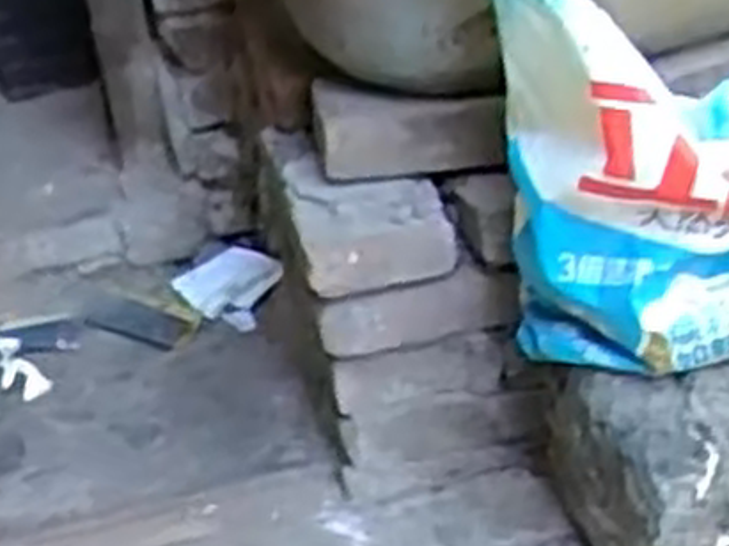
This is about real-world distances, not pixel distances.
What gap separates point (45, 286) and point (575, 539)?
2.303 ft

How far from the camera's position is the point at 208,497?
116.3cm

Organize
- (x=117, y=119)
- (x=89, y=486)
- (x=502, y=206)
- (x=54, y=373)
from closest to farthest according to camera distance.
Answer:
1. (x=502, y=206)
2. (x=89, y=486)
3. (x=54, y=373)
4. (x=117, y=119)

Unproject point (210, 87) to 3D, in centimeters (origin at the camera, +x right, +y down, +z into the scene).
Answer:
(-15.6, -18.8, 139.7)

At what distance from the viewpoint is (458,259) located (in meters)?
1.025

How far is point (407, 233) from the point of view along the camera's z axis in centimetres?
100.7

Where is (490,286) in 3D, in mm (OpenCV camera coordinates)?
(96, 10, 1043)

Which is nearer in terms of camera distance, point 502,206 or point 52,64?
point 502,206

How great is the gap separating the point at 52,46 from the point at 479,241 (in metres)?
0.856

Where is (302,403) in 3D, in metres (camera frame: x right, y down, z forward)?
(-0.056, 0.117, 1.237)

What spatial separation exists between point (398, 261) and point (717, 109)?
263 mm

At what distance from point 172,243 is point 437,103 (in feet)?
1.687

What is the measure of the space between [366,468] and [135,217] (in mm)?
471

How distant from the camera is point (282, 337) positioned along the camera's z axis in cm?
131.5

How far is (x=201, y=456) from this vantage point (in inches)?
48.30

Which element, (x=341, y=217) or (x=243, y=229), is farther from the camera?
(x=243, y=229)

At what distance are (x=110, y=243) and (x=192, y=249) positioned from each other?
84 mm

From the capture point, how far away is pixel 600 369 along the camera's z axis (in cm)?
93.7

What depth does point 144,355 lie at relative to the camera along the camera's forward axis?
4.472 feet

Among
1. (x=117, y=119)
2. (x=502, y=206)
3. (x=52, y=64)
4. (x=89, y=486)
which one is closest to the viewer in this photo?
(x=502, y=206)

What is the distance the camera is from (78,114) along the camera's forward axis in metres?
1.650

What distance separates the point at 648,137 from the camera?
2.732 ft

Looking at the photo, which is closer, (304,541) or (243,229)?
(304,541)
